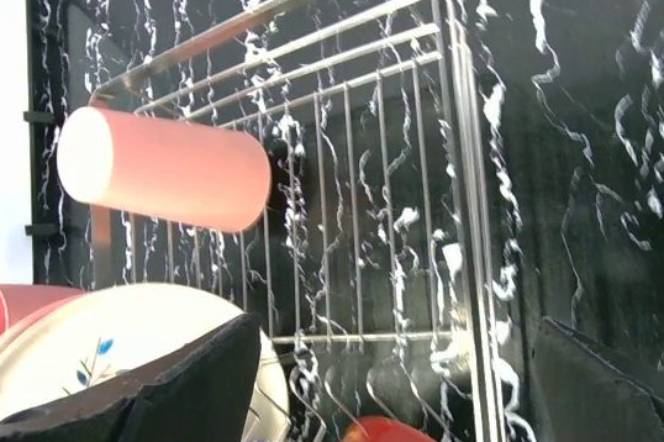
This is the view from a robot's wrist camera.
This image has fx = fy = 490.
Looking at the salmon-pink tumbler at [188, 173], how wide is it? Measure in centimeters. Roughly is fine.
7
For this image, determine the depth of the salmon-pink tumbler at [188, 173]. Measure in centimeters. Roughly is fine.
34
